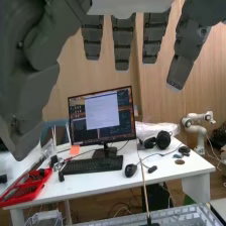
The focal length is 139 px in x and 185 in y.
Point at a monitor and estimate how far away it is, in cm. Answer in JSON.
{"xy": [102, 116], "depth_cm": 111.8}
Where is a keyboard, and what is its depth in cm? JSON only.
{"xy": [93, 165], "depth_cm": 97.5}
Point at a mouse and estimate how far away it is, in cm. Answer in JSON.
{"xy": [130, 170], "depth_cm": 80.7}
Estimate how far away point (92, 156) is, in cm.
110.7
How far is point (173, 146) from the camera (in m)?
1.062
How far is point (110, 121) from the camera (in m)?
1.107
